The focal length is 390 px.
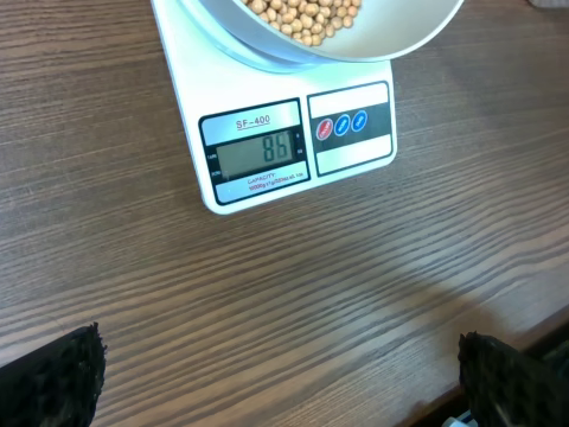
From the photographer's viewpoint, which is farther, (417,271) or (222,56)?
(417,271)

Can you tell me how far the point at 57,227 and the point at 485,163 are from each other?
349mm

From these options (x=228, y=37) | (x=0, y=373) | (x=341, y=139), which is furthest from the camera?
(x=341, y=139)

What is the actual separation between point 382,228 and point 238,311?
5.23 inches

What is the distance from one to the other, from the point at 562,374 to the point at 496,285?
0.377 feet

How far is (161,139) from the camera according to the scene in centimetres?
23.7

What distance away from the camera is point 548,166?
393mm

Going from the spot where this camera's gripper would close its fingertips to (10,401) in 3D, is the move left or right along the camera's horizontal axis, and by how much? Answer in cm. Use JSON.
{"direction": "left", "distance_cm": 4.8}

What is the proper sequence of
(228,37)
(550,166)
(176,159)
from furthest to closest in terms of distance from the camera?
(550,166), (176,159), (228,37)

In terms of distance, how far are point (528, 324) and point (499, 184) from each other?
16.7cm

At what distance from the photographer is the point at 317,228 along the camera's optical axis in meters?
0.289

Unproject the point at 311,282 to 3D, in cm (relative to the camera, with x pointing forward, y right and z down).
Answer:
(29.3, 2.0, 5.3)

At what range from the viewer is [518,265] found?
0.393 meters

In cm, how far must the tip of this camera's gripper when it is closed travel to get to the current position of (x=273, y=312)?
19.2

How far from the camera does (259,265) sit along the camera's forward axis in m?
0.274

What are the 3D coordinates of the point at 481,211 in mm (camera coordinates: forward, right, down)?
(361, 187, -2)

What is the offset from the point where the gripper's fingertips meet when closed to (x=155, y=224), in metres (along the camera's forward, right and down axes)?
(0.147, -0.081, -0.027)

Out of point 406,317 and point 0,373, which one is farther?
point 406,317

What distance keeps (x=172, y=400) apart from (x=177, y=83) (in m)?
0.204

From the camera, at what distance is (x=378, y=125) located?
27.8 centimetres

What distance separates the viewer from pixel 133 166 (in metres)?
0.232

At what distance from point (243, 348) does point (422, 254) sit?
17.3 centimetres

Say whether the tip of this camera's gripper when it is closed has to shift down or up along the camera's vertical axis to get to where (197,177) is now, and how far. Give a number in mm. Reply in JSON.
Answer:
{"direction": "up", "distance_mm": 57}

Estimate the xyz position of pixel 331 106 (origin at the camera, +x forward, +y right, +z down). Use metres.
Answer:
(0.258, 0.031, -0.072)

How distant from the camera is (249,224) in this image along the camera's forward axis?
0.876ft

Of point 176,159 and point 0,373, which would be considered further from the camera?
point 176,159

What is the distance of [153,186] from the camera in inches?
9.38
